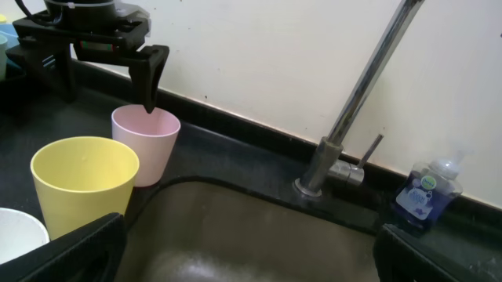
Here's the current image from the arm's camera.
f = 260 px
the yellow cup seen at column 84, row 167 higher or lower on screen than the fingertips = higher
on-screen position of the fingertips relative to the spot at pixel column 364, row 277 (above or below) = above
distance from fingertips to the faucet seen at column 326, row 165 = 332 mm
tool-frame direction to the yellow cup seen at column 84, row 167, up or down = down
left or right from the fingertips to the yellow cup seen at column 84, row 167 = left
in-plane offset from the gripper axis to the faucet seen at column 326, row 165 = right by 116 mm and down by 147 mm
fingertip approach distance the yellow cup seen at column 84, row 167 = 134 mm
